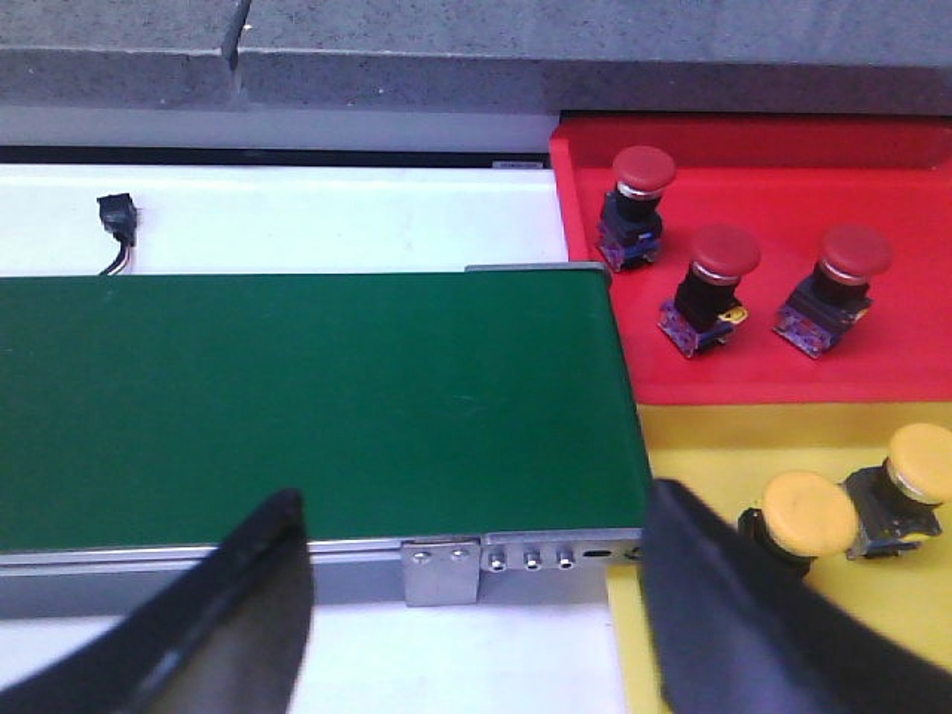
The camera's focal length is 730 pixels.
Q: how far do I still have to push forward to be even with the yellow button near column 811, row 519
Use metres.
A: 0.157
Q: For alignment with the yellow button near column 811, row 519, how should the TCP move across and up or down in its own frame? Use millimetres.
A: right 133, down 102
